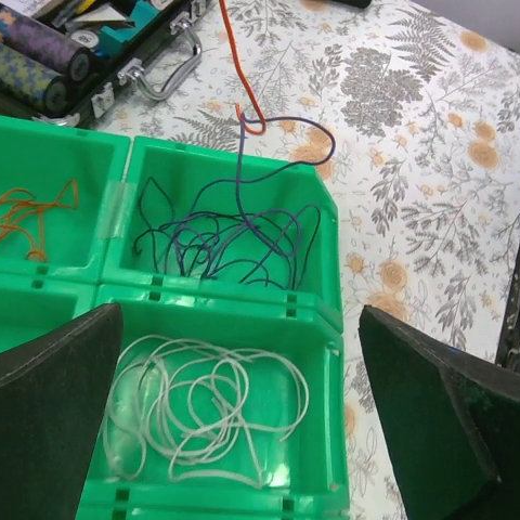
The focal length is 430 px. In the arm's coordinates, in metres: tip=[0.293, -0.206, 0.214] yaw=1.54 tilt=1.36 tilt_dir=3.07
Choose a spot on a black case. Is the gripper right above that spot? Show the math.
Black case: at (174, 22)
Going straight down, the gripper lands at: (197, 404)
Offset right in the picture ≈ -0.049 m
Offset up in the picture ≈ 0.384 m
Picture right, in the arm's axes = (cos(yaw), sin(yaw)) = (cos(1.54), sin(1.54)) = (0.031, 1.000)
Picture up, in the arm's axes = (-sin(yaw), cos(yaw)) = (-1.000, 0.031)
Move = offset right × picture right + offset up × picture up = -0.049 × (0.031, 1.000) + 0.384 × (-1.000, 0.031) = (-0.386, -0.037) m
Target = tip + move = (0.293, -0.206) + (-0.386, -0.037) = (-0.093, -0.243) m
Length of the move = √((-0.386)² + (-0.037)²) = 0.388 m
Lined up (within 0.02 m)? 0.388 ≥ 0.02, so no
